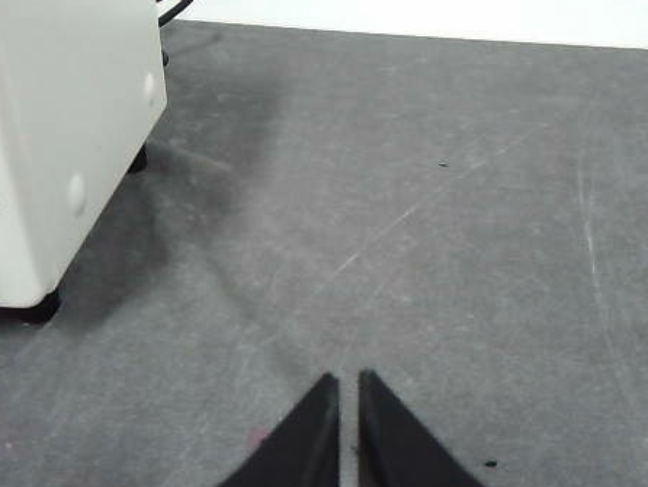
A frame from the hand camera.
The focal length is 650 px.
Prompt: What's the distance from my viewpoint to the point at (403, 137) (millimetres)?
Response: 480mm

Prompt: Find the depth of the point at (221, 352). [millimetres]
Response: 293mm

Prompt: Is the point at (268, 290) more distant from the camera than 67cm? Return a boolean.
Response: False

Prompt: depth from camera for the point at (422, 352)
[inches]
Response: 11.7in

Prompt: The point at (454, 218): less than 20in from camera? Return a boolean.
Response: True

